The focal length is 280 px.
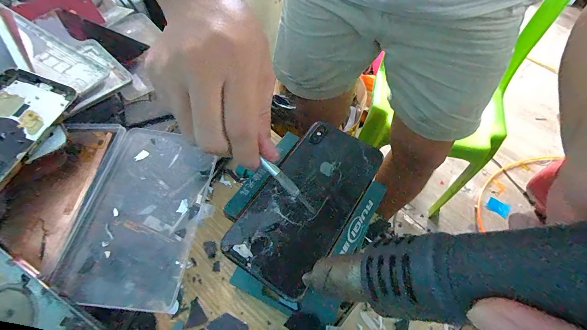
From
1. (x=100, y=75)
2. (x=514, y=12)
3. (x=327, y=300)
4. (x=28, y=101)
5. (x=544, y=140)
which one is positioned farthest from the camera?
(x=544, y=140)

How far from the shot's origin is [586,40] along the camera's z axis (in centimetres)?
23.5

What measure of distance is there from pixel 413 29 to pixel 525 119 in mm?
1267

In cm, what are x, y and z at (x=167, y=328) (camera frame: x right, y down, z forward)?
(-11.1, 14.3, 24.8)

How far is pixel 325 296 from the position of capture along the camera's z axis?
0.25 m

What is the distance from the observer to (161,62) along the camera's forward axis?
186 millimetres

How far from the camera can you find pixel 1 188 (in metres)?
0.25

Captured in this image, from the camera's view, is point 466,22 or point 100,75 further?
point 466,22

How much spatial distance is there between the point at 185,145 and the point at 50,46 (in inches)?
9.25

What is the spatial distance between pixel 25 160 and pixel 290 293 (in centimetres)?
27.1

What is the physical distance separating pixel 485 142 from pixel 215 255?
762 mm

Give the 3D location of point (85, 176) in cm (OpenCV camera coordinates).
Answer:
(-20.8, 1.2, 28.4)

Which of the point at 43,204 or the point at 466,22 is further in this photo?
the point at 466,22

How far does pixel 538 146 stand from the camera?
1.25 meters

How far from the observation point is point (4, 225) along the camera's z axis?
242 millimetres

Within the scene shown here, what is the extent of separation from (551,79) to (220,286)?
5.671 feet

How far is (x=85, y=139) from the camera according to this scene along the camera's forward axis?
0.29 metres

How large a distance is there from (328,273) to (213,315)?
4.31 inches

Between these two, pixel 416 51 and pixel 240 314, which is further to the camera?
pixel 416 51

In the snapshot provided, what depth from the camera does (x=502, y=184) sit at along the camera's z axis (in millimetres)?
1114

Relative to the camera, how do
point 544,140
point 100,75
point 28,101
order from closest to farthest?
point 28,101 → point 100,75 → point 544,140

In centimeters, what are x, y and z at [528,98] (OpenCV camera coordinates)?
(110.9, -31.6, 133.2)

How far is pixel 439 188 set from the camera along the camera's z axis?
1036 mm
